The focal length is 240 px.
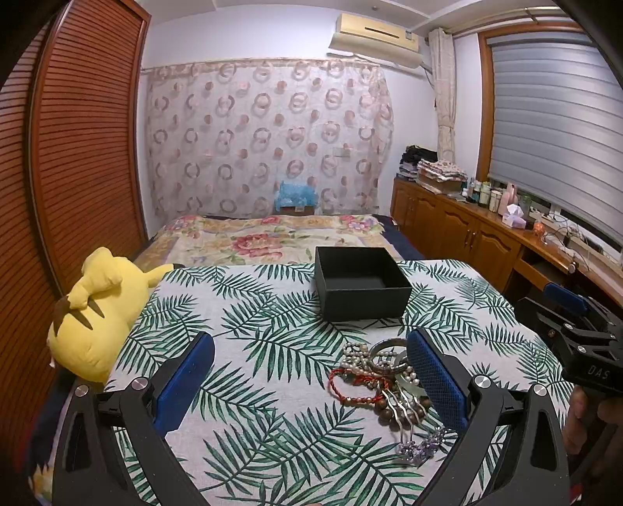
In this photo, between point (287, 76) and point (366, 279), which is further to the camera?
point (287, 76)

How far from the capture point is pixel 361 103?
5.942 feet

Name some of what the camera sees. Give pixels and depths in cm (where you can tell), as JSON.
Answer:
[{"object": "yellow plush toy", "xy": [92, 311]}, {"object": "floral cover", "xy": [269, 238], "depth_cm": 128.8}, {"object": "red cord bracelet", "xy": [352, 387]}]

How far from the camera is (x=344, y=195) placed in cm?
221.0

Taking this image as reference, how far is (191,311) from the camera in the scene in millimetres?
334

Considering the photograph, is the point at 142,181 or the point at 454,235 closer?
the point at 454,235

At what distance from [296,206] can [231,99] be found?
115.1 cm

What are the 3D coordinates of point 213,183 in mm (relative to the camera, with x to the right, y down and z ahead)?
(-882, -736, 1960)

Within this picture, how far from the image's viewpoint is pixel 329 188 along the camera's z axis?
2173 mm

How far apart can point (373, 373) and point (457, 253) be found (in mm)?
1555

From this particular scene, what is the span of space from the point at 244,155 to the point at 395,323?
2016mm

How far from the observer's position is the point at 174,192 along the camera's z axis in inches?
75.31

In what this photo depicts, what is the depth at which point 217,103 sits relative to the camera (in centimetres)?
161.5

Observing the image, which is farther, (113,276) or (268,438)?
(113,276)

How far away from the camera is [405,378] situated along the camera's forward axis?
9.34 inches

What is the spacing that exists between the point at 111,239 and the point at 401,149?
245.5cm

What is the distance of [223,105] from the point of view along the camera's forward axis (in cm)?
163.9

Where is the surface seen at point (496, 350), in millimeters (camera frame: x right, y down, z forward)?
(290, 133, 275)
